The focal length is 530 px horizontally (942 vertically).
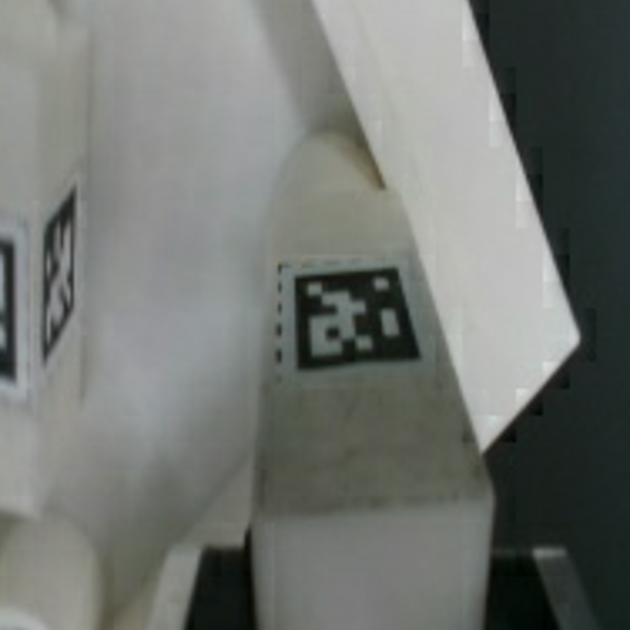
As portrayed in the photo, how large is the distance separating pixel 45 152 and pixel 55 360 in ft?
0.111

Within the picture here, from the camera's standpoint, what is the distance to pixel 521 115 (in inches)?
5.80

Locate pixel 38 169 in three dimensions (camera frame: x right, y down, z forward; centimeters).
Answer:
(-6.1, -1.8, 12.0)

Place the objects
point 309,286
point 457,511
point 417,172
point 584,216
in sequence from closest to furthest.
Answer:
point 457,511, point 309,286, point 417,172, point 584,216

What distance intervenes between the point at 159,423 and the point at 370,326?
0.105 meters

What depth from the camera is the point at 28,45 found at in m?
0.119

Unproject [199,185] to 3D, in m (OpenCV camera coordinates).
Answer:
(-0.032, -0.020, 0.149)

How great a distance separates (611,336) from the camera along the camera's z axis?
16.5cm

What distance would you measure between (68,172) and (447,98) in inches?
3.69

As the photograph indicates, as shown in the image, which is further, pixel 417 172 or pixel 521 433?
pixel 521 433

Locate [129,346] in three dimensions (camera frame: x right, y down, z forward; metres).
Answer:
(-0.055, 0.005, 0.161)

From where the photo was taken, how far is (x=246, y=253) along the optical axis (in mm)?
154

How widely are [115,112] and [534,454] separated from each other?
0.142 metres

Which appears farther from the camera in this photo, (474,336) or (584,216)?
(584,216)

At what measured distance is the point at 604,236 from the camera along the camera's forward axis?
0.156 m

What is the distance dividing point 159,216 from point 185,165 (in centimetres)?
1.2

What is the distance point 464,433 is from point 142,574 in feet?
0.464

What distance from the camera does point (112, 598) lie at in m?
0.181

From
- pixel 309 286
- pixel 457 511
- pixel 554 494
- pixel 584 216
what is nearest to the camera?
pixel 457 511

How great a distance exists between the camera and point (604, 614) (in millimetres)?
192

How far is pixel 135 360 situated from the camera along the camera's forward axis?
16.2 centimetres

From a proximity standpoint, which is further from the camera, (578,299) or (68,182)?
(578,299)

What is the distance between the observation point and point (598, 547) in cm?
18.5
